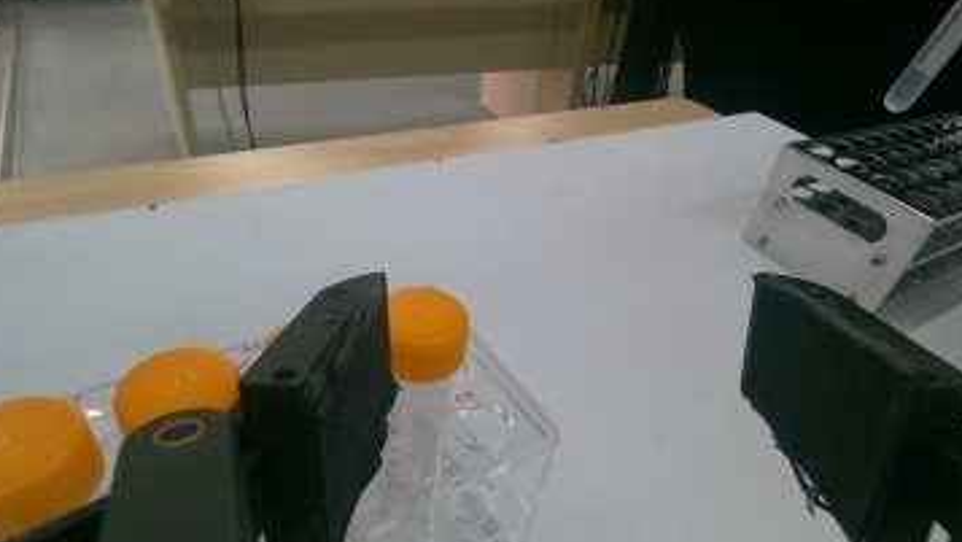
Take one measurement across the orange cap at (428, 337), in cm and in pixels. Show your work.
True size: about 2.1 cm
Edge pixels: (428, 289), (428, 381)
Size in pixels = 381 - 289 = 92 px
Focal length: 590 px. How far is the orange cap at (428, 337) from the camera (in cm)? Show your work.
Depth = focal length * true size / size in pixels = 590 * 2.1 / 92 = 13.5 cm
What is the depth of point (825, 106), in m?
1.190
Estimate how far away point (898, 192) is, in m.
0.338
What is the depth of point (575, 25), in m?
1.726
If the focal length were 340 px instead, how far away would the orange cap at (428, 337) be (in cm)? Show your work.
Depth = focal length * true size / size in pixels = 340 * 2.1 / 92 = 7.8 cm
